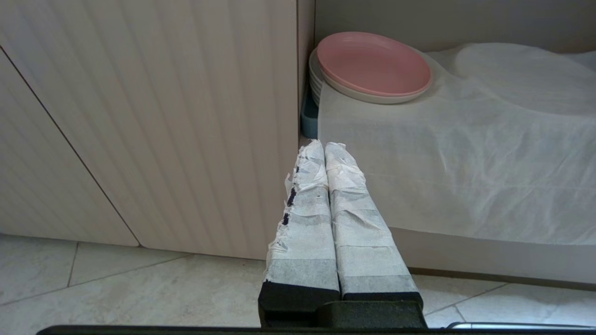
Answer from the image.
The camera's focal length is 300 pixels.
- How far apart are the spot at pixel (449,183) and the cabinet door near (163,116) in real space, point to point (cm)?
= 48.0
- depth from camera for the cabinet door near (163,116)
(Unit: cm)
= 47.3
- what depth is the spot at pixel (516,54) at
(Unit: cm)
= 60.1
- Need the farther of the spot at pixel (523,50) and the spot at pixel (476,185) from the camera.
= spot at pixel (523,50)
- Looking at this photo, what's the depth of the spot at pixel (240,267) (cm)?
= 80.3
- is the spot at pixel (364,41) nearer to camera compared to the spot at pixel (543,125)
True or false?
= False.
